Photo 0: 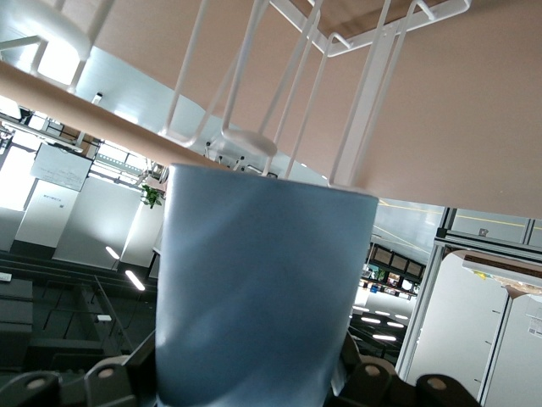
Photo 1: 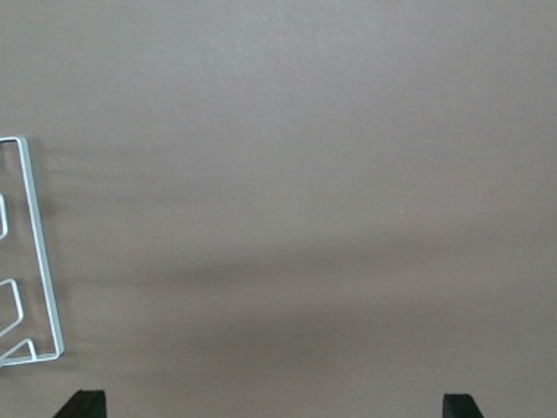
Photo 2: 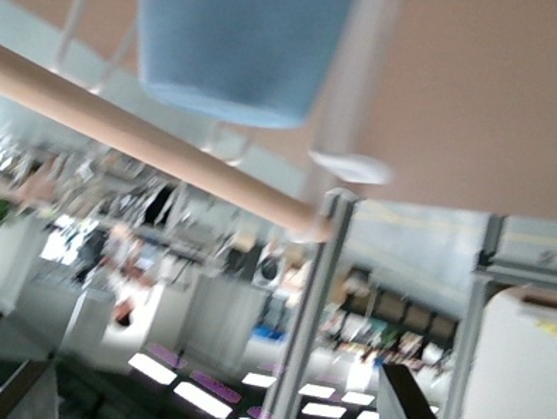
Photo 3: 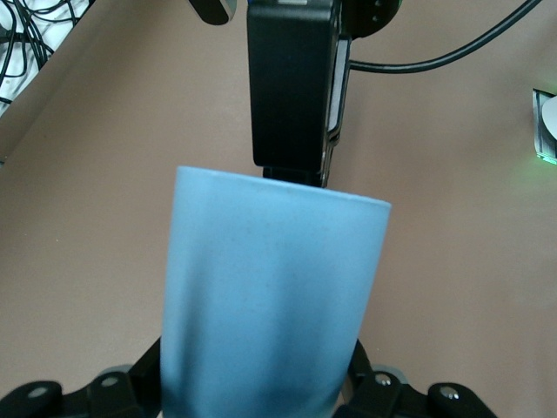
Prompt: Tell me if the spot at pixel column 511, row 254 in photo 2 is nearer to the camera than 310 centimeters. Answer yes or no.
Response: Yes.

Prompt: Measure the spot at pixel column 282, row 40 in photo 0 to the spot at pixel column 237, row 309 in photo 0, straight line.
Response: ~30.4 centimeters.

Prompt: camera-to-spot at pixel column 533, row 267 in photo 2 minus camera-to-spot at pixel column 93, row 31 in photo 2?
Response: ~73.9 centimeters.

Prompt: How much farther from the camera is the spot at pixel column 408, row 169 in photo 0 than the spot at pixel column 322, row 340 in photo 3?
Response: 47.9 centimeters.

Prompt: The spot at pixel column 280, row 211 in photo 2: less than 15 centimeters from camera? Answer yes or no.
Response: No.

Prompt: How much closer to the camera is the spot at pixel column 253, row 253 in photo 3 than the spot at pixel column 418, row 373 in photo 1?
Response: 49.8 centimeters.

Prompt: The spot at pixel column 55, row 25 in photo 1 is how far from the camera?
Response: ~54.6 centimeters.

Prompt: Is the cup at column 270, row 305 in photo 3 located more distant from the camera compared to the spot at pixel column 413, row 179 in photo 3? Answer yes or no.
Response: No.

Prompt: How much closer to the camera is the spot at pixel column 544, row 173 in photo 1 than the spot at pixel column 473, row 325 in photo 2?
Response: 81.5 centimeters.

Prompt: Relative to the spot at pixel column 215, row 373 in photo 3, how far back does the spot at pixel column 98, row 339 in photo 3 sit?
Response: ~32.0 centimeters.

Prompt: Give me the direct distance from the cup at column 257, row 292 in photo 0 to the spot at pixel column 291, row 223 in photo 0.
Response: ~2.3 centimeters.

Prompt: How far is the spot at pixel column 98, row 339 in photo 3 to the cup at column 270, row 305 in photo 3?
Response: ~41.8 centimeters.

